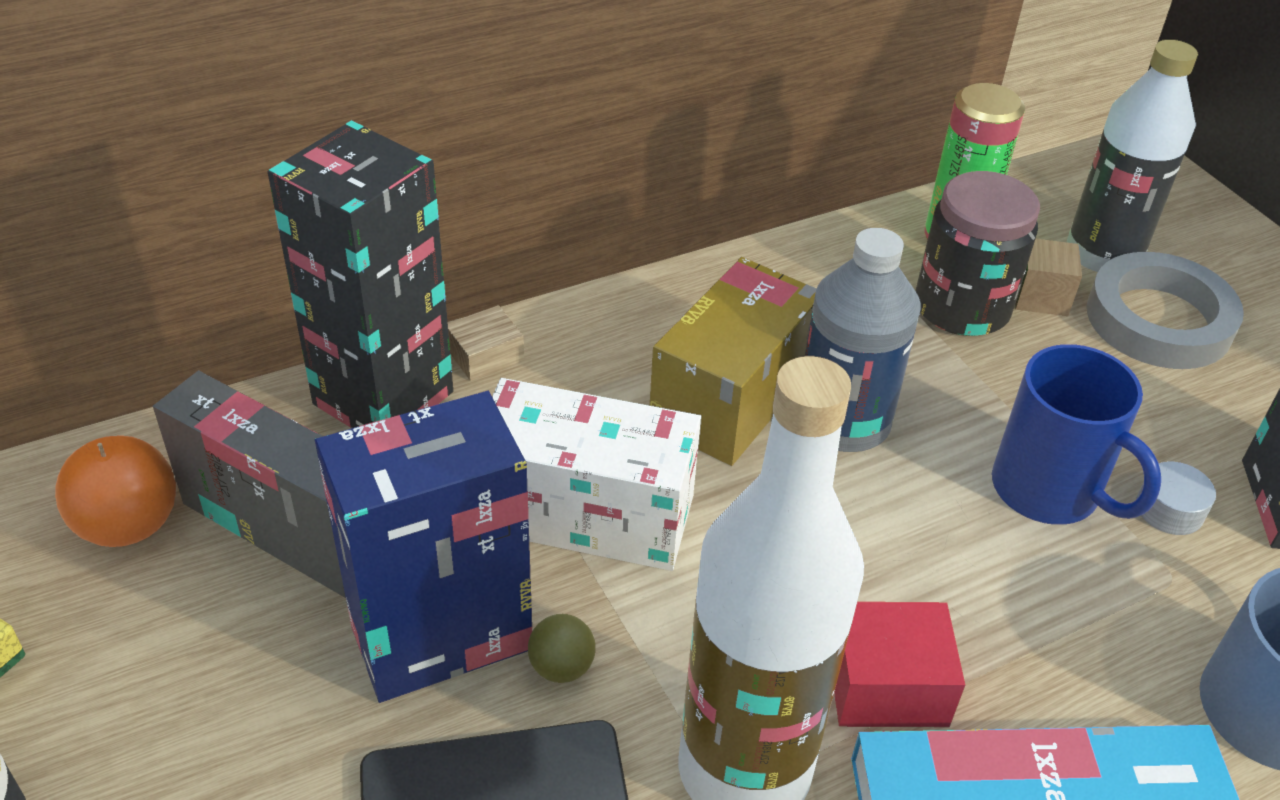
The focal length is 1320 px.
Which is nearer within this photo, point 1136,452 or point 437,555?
point 437,555

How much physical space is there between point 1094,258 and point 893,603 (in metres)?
0.435

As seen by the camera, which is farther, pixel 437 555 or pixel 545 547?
pixel 545 547

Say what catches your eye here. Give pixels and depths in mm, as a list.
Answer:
- box (250, 473): 787 mm

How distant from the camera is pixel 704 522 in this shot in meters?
0.875

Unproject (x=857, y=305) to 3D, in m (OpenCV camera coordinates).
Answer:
(0.139, -0.060, 0.846)

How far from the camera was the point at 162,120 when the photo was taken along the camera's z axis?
1.019 metres

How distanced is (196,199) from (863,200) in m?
0.716

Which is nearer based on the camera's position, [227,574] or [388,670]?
[388,670]

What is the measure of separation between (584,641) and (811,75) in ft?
2.394

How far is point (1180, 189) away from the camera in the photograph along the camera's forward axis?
1166 millimetres

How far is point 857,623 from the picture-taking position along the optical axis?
767 millimetres

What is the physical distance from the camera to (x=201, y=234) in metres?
1.101

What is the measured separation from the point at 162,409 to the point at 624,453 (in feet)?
0.922

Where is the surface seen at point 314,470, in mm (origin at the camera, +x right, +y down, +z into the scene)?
(-190, 41, 772)

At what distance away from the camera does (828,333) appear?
86.3cm

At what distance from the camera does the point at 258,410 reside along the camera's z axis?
80.4 cm

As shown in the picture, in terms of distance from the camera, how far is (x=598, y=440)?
816mm
